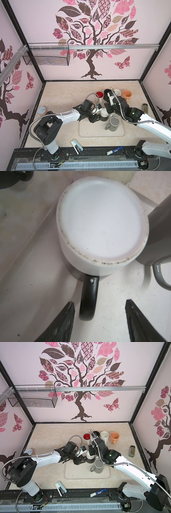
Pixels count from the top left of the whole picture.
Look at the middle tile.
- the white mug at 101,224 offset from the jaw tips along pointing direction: 0.7 cm
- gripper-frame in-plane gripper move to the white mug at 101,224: 0.2 cm right / 7.4 cm up
